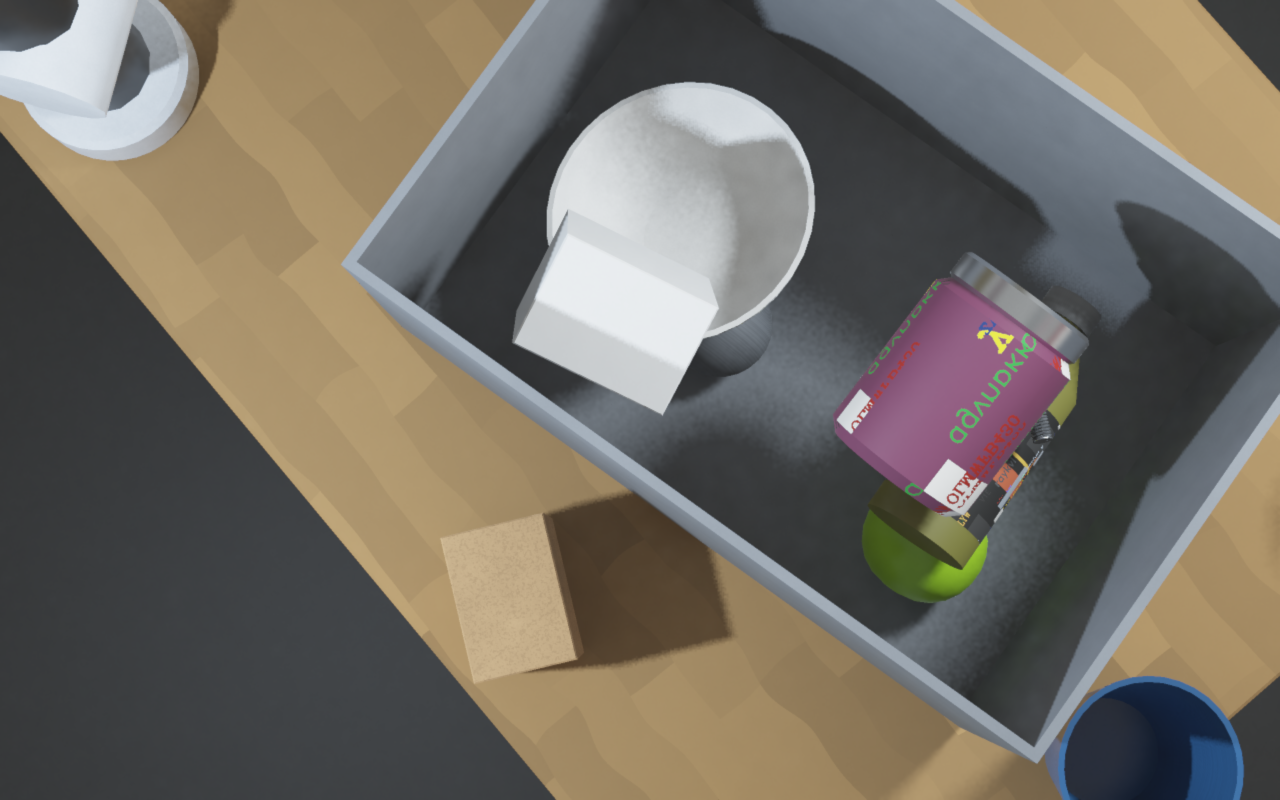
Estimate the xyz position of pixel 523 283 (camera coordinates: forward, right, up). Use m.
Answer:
(1.119, -0.065, 0.065)

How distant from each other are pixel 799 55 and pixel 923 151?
8.8 centimetres

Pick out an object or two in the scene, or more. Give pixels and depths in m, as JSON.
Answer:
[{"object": "jar", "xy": [959, 386], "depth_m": 0.906}, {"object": "cup", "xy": [1146, 745], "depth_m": 1.093}]

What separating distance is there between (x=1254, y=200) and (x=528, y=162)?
1.336 feet

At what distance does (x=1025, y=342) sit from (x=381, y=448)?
385mm

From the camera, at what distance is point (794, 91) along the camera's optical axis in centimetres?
112.8

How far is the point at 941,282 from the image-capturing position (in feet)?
3.051

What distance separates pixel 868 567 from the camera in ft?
3.621

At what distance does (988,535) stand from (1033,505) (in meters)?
0.030

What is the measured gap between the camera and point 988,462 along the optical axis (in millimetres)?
922

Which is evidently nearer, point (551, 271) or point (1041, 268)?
point (551, 271)

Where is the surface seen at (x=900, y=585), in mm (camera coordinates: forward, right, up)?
(1053, 137, -97)

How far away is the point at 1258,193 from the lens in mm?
1124

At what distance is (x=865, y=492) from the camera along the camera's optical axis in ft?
3.633

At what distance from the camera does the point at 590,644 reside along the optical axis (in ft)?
3.621

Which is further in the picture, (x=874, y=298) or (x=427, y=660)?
(x=427, y=660)

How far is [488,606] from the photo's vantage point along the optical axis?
100.9cm

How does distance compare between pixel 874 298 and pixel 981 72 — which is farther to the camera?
pixel 874 298
